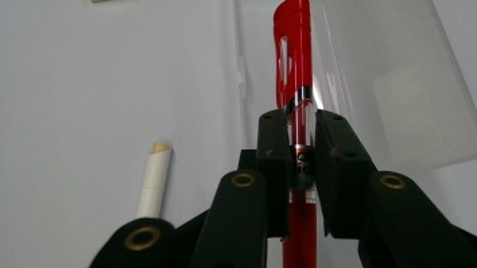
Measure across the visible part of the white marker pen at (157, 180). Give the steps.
Actual size ≈ 1.3 cm
Edge pixels: (144, 179), (165, 182)
Apparent size = √((165 - 144)² + (182 - 179)²) = 21 px
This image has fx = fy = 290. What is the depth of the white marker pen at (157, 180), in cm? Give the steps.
Distance = focal length · actual size / apparent size = 290 · 1.3 / 21 = 18.0 cm
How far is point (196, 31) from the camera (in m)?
0.230
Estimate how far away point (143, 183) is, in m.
0.177
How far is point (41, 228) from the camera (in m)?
0.165
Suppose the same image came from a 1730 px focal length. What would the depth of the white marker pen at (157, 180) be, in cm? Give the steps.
Distance = focal length · actual size / apparent size = 1730 · 1.3 / 21 = 107.1 cm
